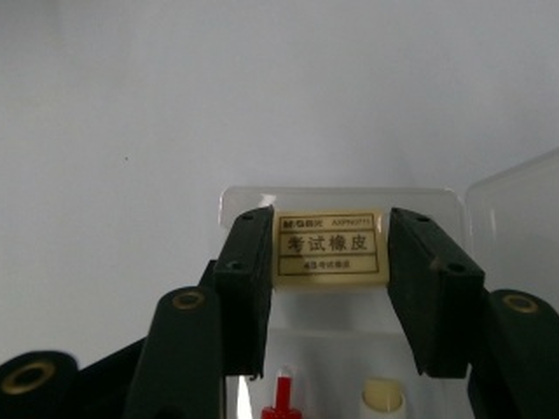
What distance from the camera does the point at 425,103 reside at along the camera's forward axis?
0.468ft

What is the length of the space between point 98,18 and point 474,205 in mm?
181

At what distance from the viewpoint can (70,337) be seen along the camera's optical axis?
13.3 cm

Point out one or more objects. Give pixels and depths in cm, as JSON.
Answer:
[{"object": "eraser", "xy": [327, 245], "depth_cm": 9.0}, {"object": "pencil case", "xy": [343, 198], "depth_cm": 13.5}]

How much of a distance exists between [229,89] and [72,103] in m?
0.068

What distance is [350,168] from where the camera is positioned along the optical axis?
0.139 meters

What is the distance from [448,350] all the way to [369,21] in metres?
0.139

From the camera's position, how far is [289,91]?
152 mm

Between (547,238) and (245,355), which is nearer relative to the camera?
(245,355)

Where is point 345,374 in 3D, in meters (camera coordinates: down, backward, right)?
(0.051, -0.117, 0.021)

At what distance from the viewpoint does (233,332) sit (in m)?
0.069

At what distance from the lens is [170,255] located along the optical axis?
137mm

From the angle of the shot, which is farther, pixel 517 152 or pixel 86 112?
pixel 86 112

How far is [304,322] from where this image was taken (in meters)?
0.124

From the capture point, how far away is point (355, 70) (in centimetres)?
15.1

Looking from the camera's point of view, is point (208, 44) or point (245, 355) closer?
point (245, 355)

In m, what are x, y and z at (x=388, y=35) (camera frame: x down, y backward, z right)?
(-0.072, -0.155, 0.045)

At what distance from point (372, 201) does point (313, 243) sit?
0.166 ft
